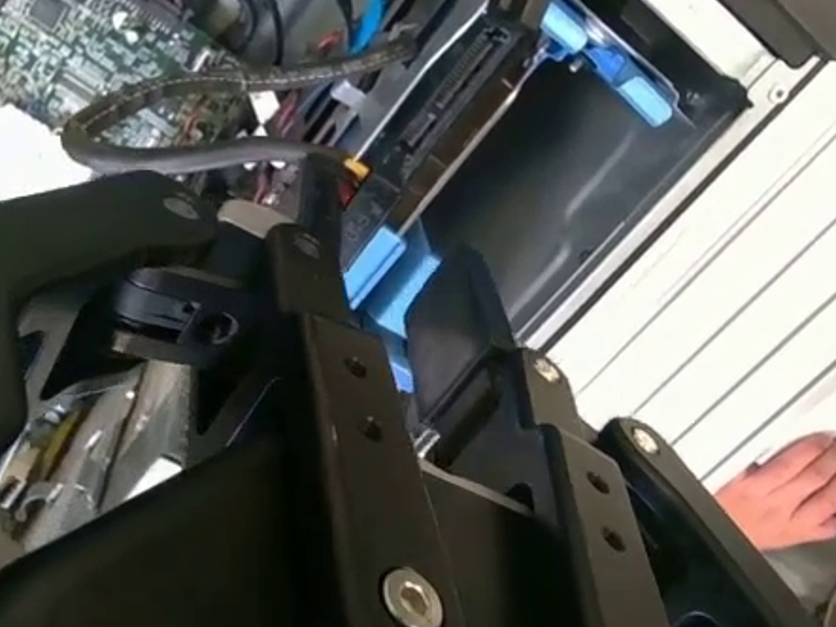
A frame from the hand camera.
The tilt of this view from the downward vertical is 33 deg.
